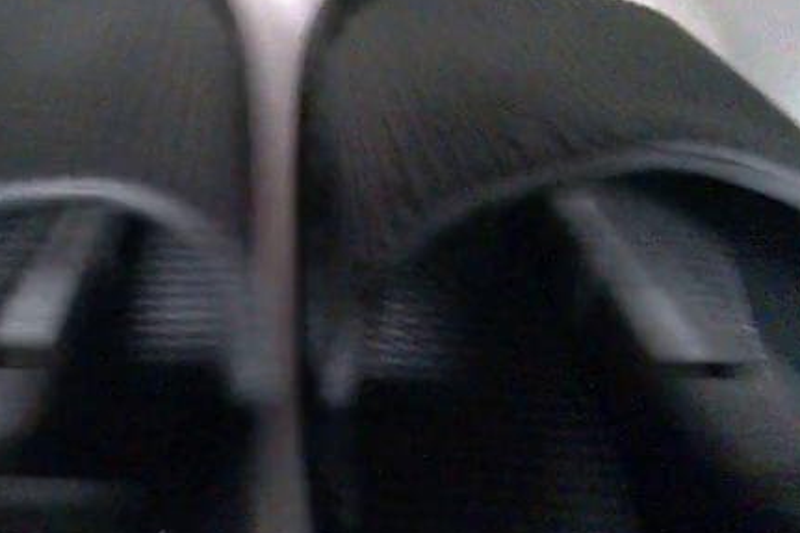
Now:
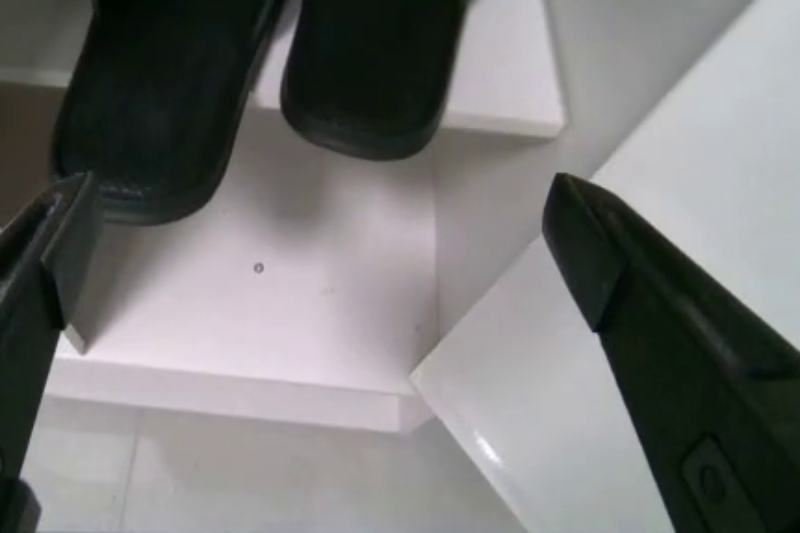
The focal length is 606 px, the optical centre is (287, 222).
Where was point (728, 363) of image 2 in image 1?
on the gripper
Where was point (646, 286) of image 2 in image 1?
on the gripper
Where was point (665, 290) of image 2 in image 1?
on the gripper
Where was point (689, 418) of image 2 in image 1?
on the gripper
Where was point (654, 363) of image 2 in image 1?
on the gripper
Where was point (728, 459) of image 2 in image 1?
on the gripper
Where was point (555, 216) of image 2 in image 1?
on the gripper
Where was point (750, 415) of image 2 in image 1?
on the gripper
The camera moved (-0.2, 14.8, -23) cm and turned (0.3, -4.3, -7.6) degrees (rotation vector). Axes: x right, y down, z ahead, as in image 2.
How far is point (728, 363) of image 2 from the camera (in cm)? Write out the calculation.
In image 1: it moves with the camera, so can't triangulate
Depth ~ 7.5 cm
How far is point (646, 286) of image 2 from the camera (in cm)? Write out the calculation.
In image 1: it moves with the camera, so can't triangulate
Depth ~ 9.0 cm
